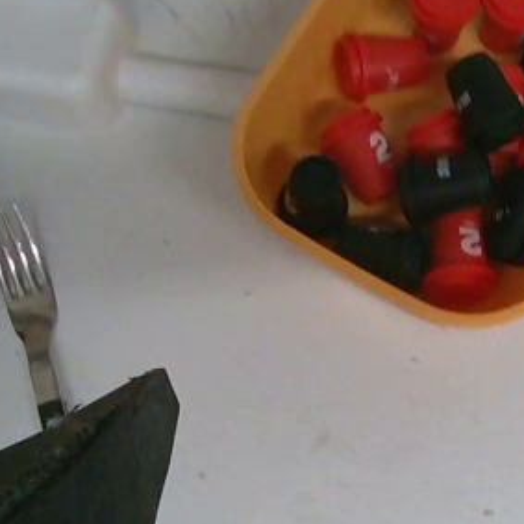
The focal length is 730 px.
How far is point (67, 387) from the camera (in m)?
0.36
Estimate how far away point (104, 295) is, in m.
0.37
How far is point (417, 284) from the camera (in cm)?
35.0
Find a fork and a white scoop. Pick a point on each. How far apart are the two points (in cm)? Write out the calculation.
Fork: at (13, 249), depth ≈ 37.4 cm
White scoop: at (41, 54), depth ≈ 35.8 cm
Offset across the image ≈ 9.8 cm
Depth offset = 37.4 - 35.8 = 1.6 cm
Total distance = sqrt(offset across the image^2 + depth offset^2) = sqrt(9.8^2 + 1.6^2) = 9.9 cm
